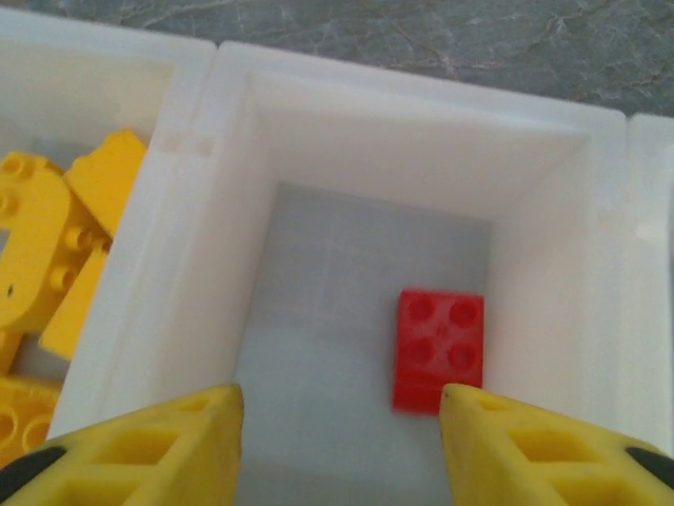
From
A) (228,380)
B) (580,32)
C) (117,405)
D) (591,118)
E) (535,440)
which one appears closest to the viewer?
(535,440)

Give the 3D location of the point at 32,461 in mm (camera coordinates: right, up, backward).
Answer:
(-46, -31, -60)

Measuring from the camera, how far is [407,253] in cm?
18.4

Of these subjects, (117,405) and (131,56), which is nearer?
(117,405)

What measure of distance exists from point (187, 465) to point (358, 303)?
0.397ft

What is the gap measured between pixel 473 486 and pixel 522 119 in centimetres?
9.5

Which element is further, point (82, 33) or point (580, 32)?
point (580, 32)

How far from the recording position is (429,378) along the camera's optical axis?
5.93 inches

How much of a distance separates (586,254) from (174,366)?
0.375 ft

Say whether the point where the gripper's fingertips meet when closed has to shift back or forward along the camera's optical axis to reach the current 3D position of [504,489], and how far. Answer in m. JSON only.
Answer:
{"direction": "back", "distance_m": 0.034}

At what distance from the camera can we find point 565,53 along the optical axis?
0.216m

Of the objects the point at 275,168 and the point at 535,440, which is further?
the point at 275,168

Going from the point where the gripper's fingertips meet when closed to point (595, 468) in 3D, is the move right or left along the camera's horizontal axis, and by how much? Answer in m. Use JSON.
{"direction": "right", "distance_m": 0.036}

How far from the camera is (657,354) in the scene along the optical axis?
0.099m

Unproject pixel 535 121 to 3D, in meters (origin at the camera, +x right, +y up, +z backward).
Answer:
(0.055, 0.036, -0.116)

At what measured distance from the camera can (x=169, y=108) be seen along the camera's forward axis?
11.6 cm

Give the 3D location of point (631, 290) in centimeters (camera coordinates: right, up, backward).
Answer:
(7.3, -1.0, -10.3)

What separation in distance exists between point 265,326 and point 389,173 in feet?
0.269

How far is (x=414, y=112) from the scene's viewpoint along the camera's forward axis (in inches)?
4.75

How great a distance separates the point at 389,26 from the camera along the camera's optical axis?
8.66 inches

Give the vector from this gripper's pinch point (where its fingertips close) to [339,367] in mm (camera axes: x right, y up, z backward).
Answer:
(-1, -14, -79)

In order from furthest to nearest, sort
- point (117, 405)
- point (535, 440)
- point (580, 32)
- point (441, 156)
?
point (580, 32), point (441, 156), point (117, 405), point (535, 440)

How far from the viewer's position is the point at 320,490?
0.161 meters

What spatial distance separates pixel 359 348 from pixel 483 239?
0.074m

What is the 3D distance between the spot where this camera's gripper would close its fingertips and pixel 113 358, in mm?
56

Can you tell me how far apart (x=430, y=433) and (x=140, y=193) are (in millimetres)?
139

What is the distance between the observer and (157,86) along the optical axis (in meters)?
0.131
